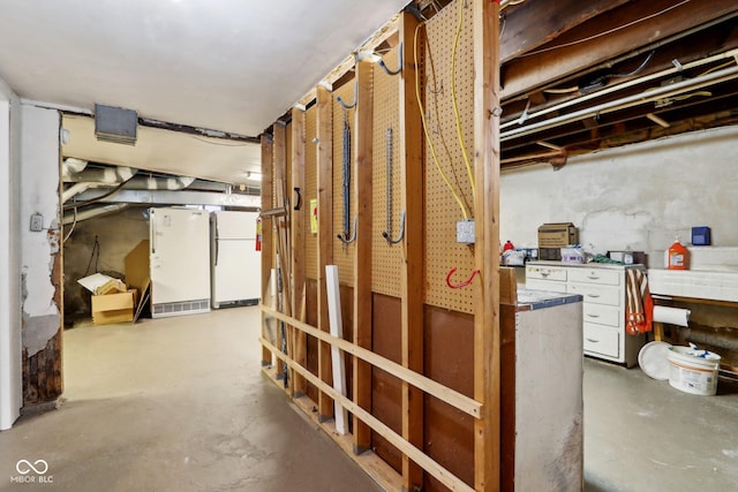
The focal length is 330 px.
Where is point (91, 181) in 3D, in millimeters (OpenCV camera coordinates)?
(-3985, -928, 4789)

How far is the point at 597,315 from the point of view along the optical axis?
138 inches

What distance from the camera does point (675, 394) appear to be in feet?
9.23

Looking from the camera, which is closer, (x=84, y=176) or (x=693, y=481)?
(x=693, y=481)

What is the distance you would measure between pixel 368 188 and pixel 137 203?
515 cm

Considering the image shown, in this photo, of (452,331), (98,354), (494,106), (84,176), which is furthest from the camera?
(84,176)

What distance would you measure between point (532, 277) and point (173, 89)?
4.15 meters

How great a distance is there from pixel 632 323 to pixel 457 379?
277cm

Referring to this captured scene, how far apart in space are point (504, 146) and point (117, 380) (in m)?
4.79

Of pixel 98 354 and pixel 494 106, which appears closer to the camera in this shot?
pixel 494 106

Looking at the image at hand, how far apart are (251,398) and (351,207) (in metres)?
1.90

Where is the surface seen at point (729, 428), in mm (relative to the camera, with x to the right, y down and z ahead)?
(2483, 1256, 2297)

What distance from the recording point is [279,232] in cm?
313

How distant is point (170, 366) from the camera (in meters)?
3.55

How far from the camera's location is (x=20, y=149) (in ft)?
8.47

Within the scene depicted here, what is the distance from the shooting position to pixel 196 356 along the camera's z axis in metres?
3.85

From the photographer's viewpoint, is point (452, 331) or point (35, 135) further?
point (35, 135)

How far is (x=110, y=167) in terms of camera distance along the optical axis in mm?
4902

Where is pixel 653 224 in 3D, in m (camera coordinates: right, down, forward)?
(3.03, -0.23, 3.55)

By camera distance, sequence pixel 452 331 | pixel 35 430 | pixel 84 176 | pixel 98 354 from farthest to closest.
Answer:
pixel 84 176
pixel 98 354
pixel 35 430
pixel 452 331

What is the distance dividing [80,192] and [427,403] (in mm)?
6044

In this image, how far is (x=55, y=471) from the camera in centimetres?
194

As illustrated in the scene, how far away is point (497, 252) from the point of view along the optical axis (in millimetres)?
1311
